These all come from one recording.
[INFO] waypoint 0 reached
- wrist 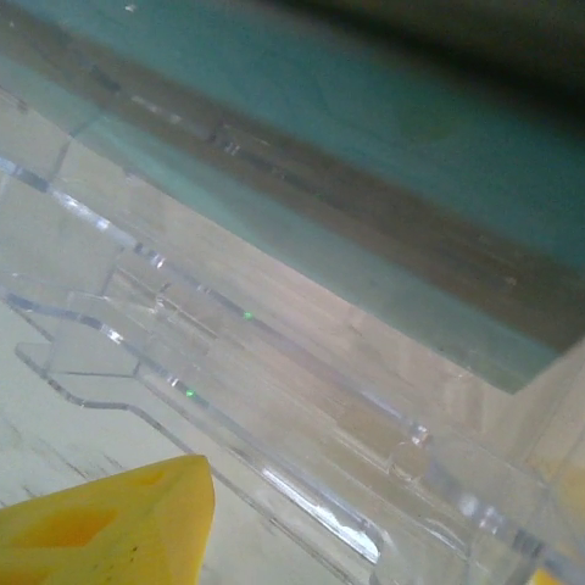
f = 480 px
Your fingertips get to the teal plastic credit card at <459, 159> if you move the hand 0.8 in right, 2.1 in up and 1.6 in forward.
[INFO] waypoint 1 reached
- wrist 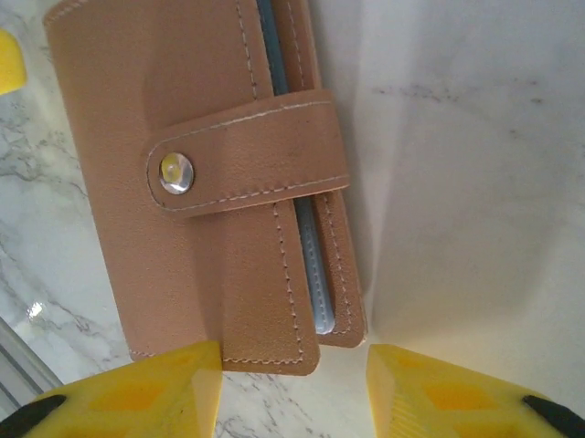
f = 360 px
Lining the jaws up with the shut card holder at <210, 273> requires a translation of 0.8 in left and 0.9 in up.
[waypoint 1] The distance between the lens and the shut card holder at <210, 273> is 3.5 in.
